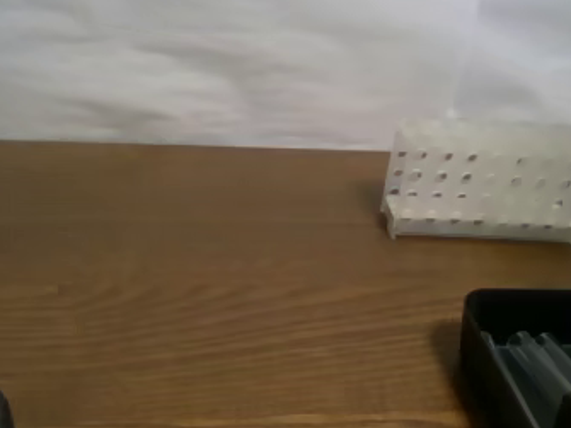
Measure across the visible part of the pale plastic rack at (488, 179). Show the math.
Real size ≈ 10.2 cm
Edge pixels: (496, 237), (500, 123)
Size in pixels = √((500 - 496)² + (237 - 123)²) = 114 px
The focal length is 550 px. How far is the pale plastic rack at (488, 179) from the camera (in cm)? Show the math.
Depth = focal length · real size / size in pixels = 550 · 10.2 / 114 = 49.2 cm
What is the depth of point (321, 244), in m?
0.469
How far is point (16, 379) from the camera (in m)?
0.319
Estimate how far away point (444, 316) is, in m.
0.400
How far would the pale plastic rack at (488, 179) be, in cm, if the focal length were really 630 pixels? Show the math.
Depth = focal length · real size / size in pixels = 630 · 10.2 / 114 = 56.4 cm
